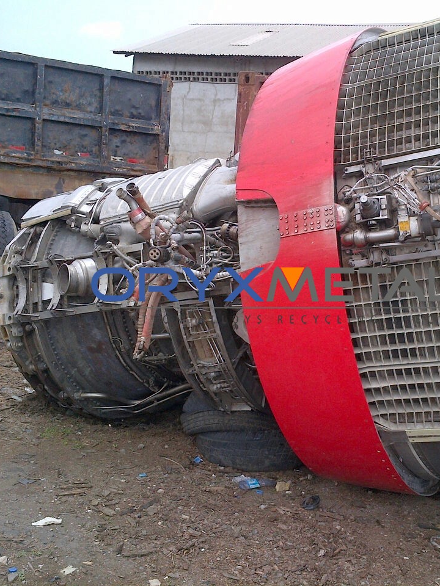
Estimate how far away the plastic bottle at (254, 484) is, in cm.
344.5
